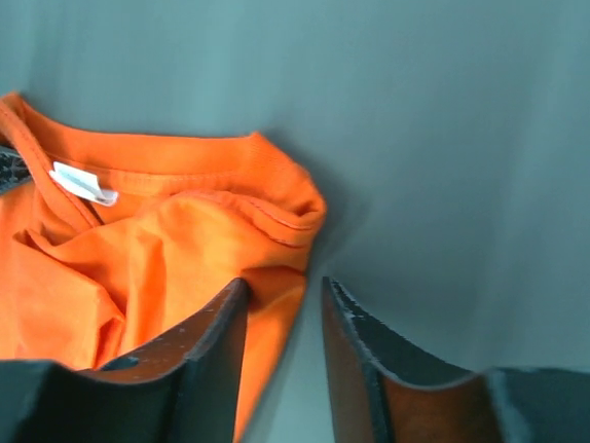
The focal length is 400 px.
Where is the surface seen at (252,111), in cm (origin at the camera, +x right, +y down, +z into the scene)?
(-1.7, -4.4, 16.2)

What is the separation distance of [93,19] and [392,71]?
162mm

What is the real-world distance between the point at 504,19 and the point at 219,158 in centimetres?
10.9

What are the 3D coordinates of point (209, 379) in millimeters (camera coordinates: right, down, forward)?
(-18, 32, 81)

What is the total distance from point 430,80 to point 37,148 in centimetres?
19.2

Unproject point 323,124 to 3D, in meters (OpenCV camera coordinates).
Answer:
(0.010, -0.035, 0.148)

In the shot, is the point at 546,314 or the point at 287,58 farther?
the point at 287,58

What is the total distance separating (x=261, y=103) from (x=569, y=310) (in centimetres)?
12.6

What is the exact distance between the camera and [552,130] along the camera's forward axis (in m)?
0.115

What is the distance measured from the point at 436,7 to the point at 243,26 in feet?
0.247

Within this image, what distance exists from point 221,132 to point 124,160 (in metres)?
0.053

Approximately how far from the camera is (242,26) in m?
0.163

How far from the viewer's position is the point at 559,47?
0.373 ft

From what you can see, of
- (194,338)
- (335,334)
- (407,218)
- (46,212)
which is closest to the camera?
(194,338)

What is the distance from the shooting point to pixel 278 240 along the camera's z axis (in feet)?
0.479

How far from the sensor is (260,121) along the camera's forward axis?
0.161 meters

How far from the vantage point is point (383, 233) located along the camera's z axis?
0.139m

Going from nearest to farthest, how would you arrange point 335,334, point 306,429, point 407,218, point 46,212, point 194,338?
point 194,338 < point 335,334 < point 407,218 < point 306,429 < point 46,212

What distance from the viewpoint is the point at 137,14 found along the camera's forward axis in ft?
0.627

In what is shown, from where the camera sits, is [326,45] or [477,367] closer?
[477,367]

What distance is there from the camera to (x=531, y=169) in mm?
118

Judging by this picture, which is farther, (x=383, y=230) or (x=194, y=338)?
(x=383, y=230)

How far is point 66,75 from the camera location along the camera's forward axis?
0.217m
